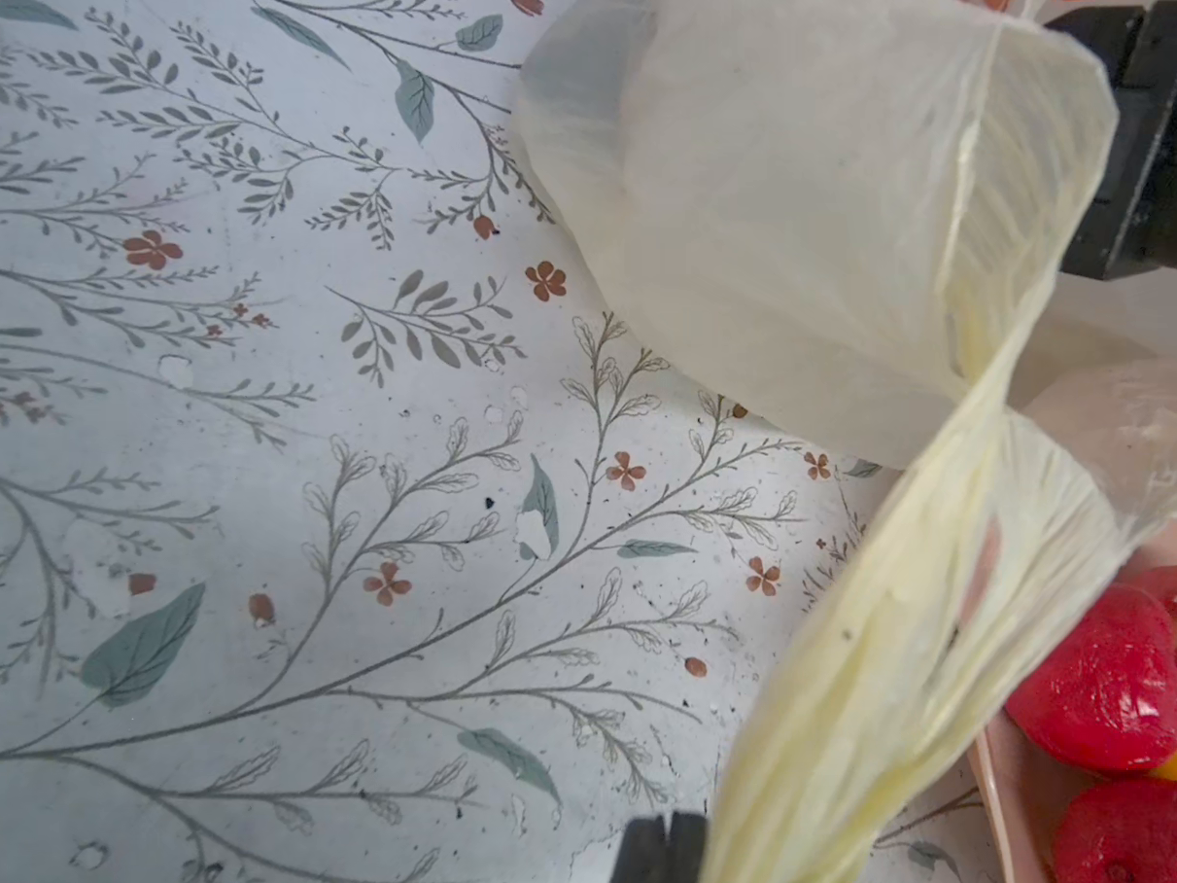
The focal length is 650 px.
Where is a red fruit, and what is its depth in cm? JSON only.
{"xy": [1101, 709], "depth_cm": 21.0}
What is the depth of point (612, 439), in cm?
24.1
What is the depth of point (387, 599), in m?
0.20
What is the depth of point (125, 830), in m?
0.16
